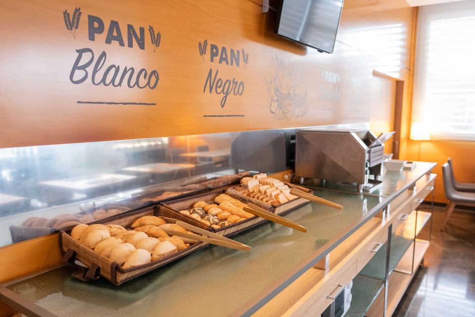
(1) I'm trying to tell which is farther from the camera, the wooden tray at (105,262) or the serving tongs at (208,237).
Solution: The serving tongs.
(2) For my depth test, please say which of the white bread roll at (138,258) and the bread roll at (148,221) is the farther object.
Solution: The bread roll.
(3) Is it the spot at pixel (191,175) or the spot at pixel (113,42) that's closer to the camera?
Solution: The spot at pixel (113,42).
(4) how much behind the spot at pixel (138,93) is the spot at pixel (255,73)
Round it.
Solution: 2 feet.
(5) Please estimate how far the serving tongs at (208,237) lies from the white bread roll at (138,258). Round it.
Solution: 1 foot.
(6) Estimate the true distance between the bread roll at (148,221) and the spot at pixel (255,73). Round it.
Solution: 3 feet.
